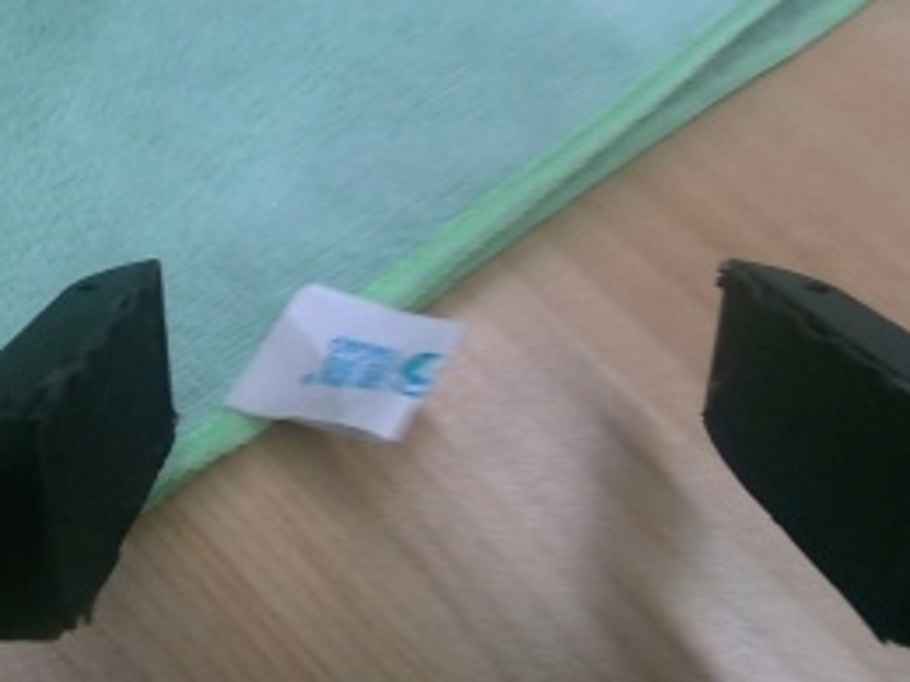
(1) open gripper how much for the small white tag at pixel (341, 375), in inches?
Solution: 0.7 inches.
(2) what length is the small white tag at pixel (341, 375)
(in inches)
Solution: 1.0 inches.
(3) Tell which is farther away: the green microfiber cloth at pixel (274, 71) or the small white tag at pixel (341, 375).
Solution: The green microfiber cloth.
